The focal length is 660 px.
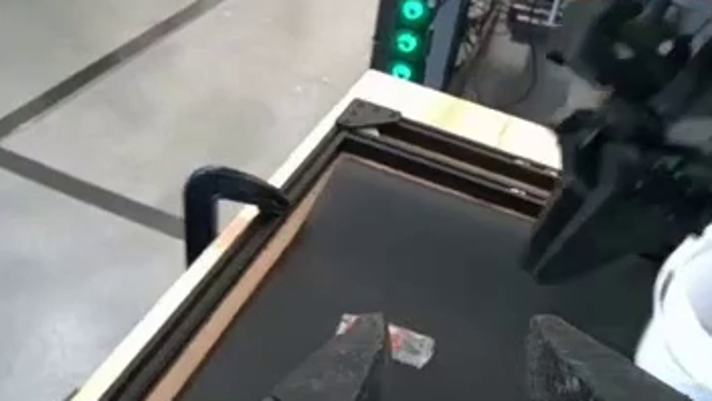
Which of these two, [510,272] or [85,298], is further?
[85,298]

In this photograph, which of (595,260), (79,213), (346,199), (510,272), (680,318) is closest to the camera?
(595,260)

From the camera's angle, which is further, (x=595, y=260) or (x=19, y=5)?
(x=19, y=5)

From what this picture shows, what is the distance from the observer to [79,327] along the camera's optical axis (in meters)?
1.567

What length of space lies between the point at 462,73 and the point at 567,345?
2277 mm

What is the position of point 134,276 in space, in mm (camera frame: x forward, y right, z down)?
(1706, -562, 196)

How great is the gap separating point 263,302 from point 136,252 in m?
1.321

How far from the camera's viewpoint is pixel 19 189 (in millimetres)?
1915

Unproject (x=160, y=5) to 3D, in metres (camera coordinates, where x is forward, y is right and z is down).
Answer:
(2.891, -0.823, -0.825)

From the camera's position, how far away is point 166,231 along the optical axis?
1.844 meters

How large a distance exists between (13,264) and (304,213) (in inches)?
52.90

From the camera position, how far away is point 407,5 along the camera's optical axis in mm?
2202

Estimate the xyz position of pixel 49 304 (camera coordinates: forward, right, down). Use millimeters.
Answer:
(1606, -730, 252)

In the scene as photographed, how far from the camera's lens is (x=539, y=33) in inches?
100.86

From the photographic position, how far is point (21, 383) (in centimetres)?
143.4

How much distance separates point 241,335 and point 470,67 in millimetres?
2014

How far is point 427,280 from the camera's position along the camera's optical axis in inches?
23.13

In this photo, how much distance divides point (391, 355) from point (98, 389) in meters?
0.215

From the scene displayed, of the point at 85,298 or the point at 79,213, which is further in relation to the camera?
the point at 79,213

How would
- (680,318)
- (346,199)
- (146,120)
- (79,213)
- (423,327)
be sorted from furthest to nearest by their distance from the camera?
(146,120), (79,213), (346,199), (423,327), (680,318)

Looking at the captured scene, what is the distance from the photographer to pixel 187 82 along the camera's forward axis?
2.450 meters

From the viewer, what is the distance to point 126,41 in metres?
2.633

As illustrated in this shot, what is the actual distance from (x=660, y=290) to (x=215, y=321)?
348 mm
